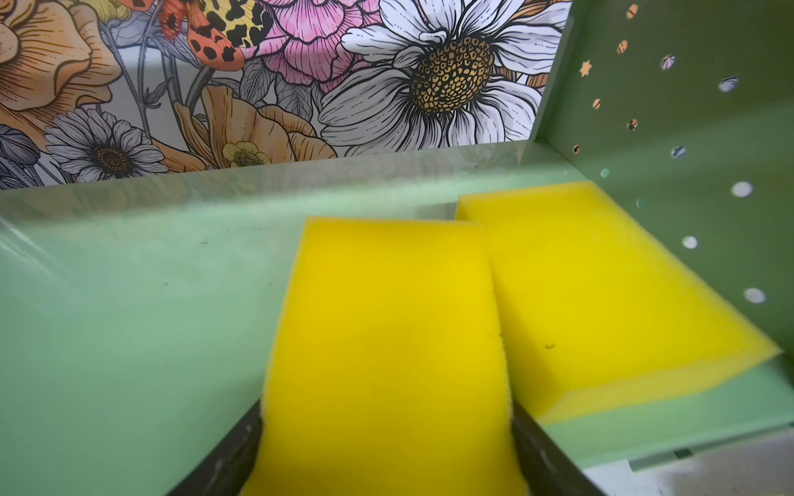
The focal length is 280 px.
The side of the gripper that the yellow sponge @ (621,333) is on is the right.
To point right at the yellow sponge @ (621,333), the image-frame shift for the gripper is up.
